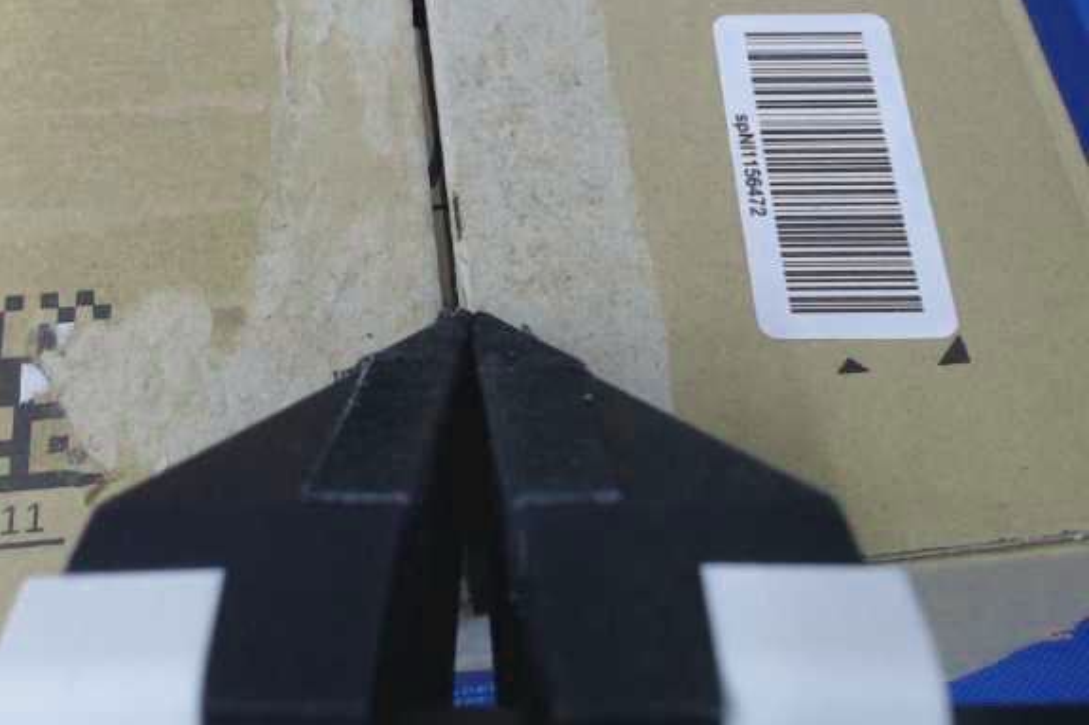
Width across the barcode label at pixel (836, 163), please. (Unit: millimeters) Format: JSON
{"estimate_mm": 29}
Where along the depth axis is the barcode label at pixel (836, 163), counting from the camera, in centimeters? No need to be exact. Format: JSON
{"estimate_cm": 18}
